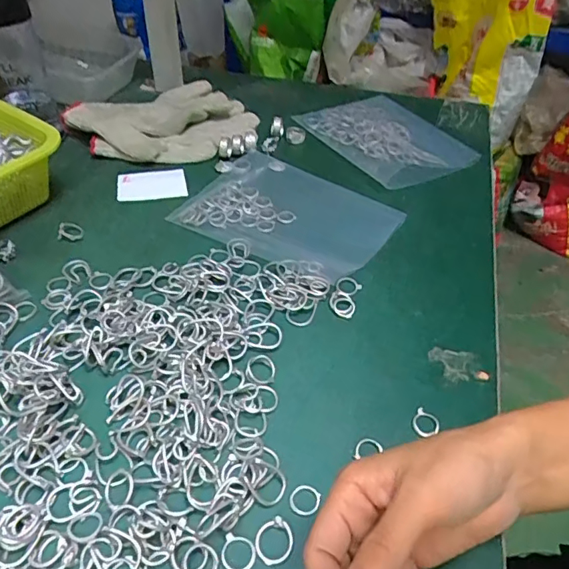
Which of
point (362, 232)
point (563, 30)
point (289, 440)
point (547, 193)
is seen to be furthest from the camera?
point (547, 193)

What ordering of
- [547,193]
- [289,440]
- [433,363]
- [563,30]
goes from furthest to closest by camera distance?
[547,193]
[563,30]
[433,363]
[289,440]

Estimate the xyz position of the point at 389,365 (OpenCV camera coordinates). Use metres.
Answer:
(0.082, 0.063, 0.399)

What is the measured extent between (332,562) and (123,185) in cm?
46.0

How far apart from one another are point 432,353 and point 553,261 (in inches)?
55.90

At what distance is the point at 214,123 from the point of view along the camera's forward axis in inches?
25.93

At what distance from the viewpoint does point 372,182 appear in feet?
1.846

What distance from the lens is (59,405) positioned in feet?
1.188

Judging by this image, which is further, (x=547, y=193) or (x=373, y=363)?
(x=547, y=193)

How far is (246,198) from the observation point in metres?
0.549

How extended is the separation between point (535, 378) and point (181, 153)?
1108 millimetres

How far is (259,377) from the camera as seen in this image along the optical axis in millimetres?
384

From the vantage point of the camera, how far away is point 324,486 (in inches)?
12.84

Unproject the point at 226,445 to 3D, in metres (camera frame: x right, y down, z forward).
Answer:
(-0.039, 0.108, 0.342)

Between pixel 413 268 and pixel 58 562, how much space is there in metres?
0.357

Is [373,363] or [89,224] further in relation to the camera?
[89,224]

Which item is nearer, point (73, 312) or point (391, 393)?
point (391, 393)

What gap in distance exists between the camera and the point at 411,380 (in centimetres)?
39.0

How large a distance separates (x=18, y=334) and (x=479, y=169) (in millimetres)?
500

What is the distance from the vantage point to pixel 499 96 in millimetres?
1398

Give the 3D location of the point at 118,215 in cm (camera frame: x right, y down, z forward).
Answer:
(-17.3, -7.2, 53.4)

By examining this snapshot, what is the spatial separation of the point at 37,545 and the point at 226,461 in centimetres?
11.8

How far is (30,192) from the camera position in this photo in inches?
20.06
